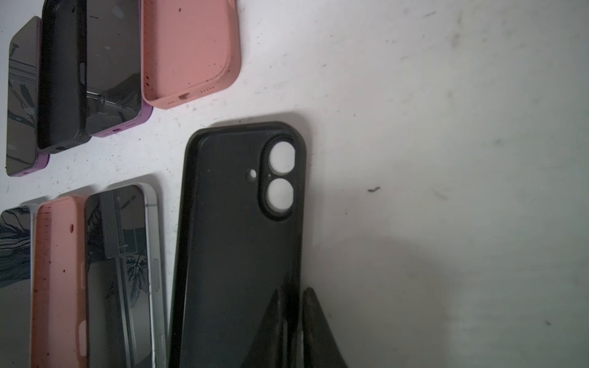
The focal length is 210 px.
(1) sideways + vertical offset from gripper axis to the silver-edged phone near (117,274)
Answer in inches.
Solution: Go 4.6 inches left and 1.0 inches down.
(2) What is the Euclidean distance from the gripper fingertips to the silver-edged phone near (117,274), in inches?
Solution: Close to 4.9 inches.
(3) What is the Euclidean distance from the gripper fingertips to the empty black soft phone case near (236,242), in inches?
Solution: Close to 1.6 inches.
